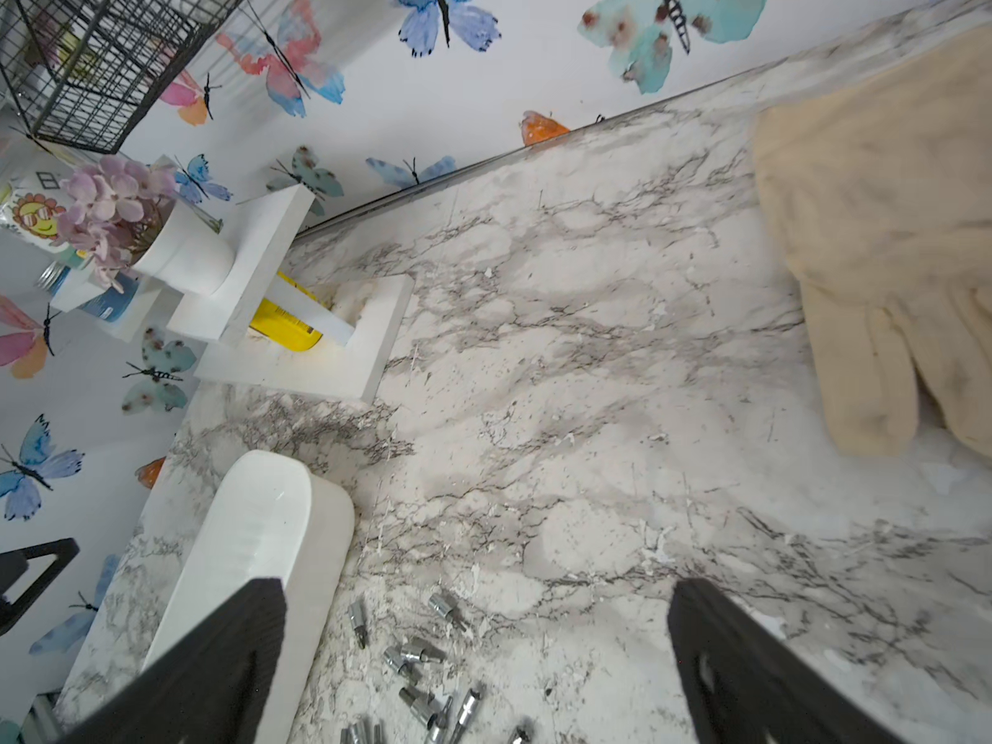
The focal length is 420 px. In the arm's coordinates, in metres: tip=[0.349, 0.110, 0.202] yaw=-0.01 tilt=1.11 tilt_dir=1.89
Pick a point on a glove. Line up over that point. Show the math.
Glove: at (906, 172)
Going straight down, the gripper lands at: (653, 630)
Error right in the picture ≈ 0.193 m
Error up in the picture ≈ 0.218 m
Picture right, in the arm's axes = (cos(yaw), sin(yaw)) = (cos(-0.01), sin(-0.01)) = (1.000, -0.010)
Picture up, in the arm's axes = (-sin(yaw), cos(yaw)) = (0.010, 1.000)
Move = error right · picture right + error up · picture up = 0.193 · (1.000, -0.010) + 0.218 · (0.010, 1.000) = (0.195, 0.216) m
New position = tip + move = (0.349, 0.110) + (0.195, 0.216) = (0.544, 0.326) m
Distance to move = √(0.195² + 0.216²) = 0.291 m
Lined up already (within 0.02 m)? 0.291 ≥ 0.02, so no
